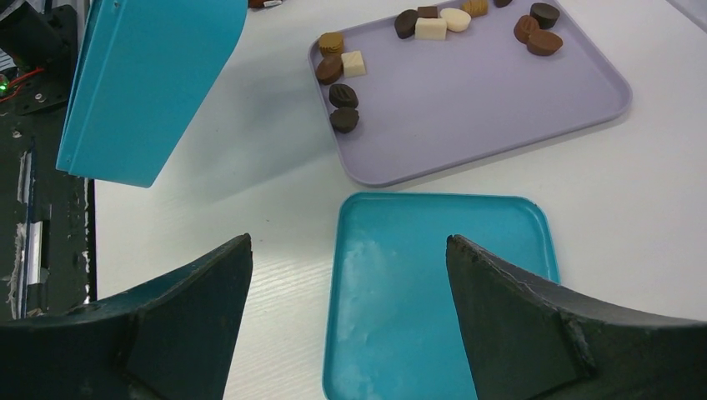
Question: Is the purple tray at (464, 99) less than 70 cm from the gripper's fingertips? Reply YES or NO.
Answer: YES

